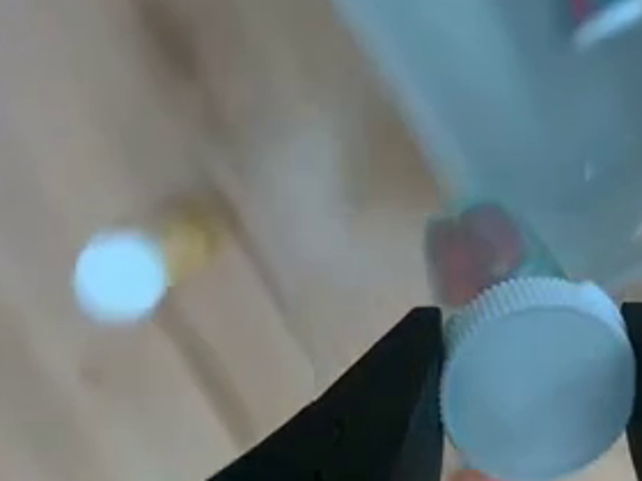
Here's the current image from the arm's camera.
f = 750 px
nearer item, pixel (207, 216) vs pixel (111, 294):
pixel (111, 294)
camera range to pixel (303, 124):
28.3 cm
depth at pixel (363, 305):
29.1 cm
